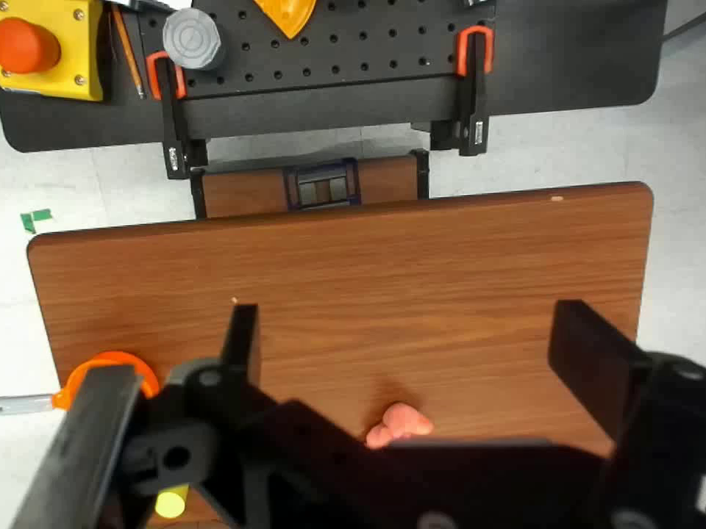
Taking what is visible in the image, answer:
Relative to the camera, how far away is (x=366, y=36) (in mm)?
475

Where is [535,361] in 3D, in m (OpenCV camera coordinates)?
(0.193, 0.104, 0.592)

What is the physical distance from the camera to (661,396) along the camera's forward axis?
10.8 centimetres

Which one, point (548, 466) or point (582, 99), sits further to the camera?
point (582, 99)

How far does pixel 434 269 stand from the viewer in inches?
21.61

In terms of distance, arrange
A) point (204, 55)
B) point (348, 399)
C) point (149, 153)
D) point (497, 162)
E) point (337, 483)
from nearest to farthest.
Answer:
point (337, 483) < point (204, 55) < point (348, 399) < point (149, 153) < point (497, 162)

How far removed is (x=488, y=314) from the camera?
57.1 centimetres

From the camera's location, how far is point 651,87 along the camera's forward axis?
0.53m

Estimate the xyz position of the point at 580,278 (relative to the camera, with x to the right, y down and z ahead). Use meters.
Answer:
(0.233, 0.014, 0.574)

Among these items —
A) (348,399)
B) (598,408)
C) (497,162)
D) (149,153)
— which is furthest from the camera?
(497,162)

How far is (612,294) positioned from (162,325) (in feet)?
1.52

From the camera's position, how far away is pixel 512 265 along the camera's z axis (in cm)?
56.0

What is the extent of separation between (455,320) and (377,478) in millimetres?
501

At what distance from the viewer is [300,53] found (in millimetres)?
473

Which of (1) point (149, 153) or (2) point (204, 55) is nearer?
(2) point (204, 55)

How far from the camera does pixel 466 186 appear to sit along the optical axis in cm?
134.1

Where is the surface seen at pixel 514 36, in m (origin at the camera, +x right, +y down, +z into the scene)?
(0.144, -0.205, 0.498)

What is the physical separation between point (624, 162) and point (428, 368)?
3.410 ft

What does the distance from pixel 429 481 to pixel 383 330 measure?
0.48m

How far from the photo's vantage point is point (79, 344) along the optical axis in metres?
0.53

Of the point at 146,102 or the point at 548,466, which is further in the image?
the point at 146,102

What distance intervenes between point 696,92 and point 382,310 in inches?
46.48

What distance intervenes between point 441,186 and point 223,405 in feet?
4.16
